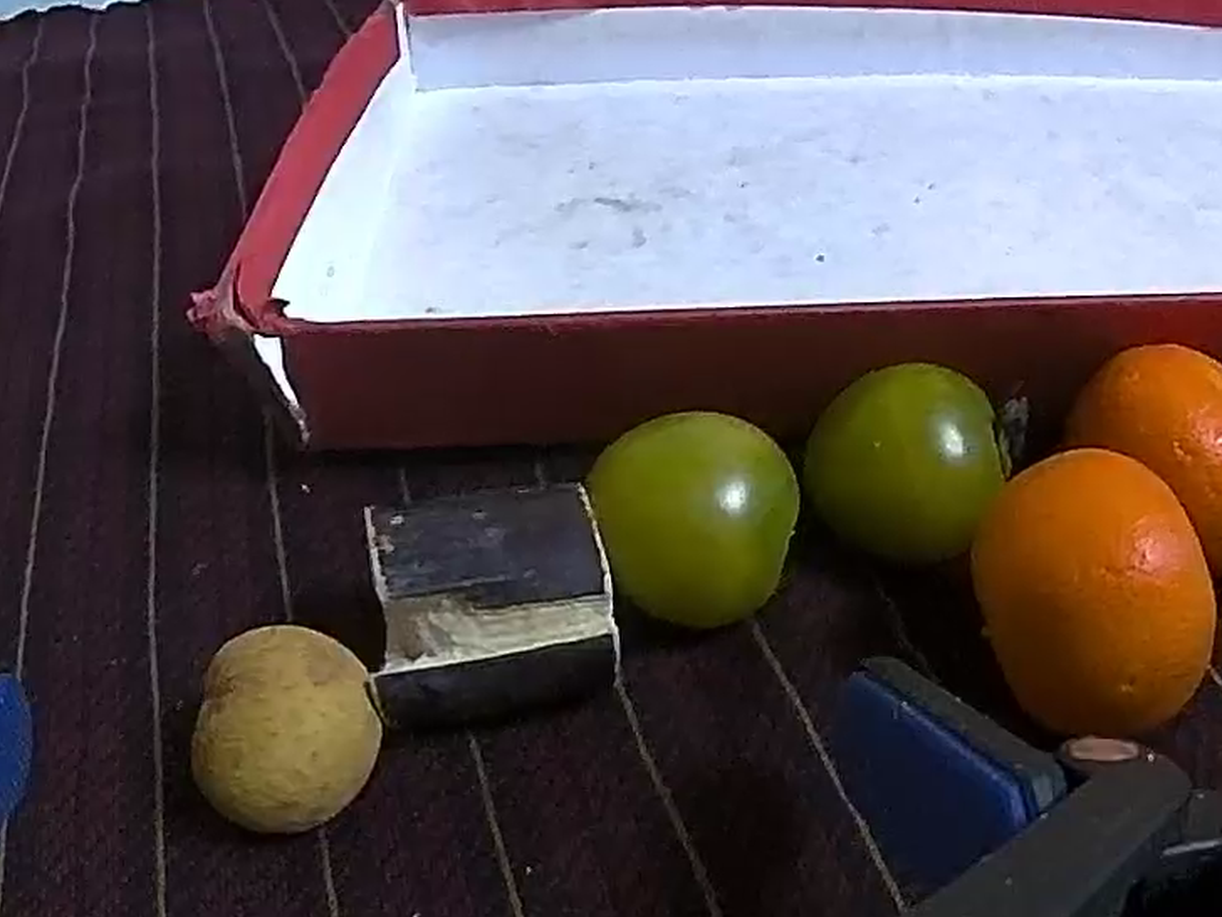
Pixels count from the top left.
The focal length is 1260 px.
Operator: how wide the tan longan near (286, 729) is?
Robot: 2.6 cm
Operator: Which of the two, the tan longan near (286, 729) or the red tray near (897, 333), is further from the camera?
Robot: the red tray
